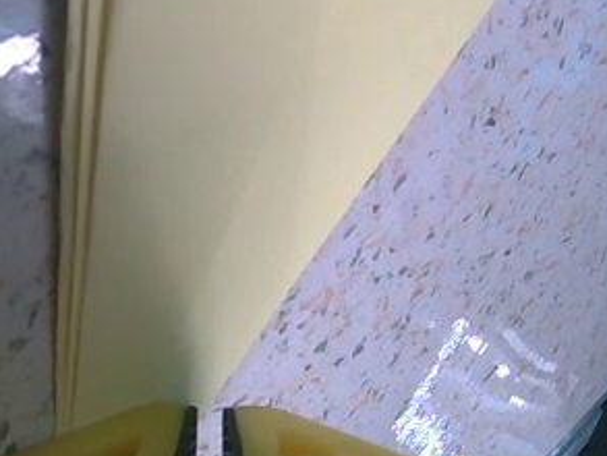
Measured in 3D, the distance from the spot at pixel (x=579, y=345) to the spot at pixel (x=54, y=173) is 22.8 centimetres.
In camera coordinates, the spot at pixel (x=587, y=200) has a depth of 18.9 centimetres.
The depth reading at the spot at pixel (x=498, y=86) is 12.1 centimetres.
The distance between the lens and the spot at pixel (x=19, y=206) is 6.1 centimetres.
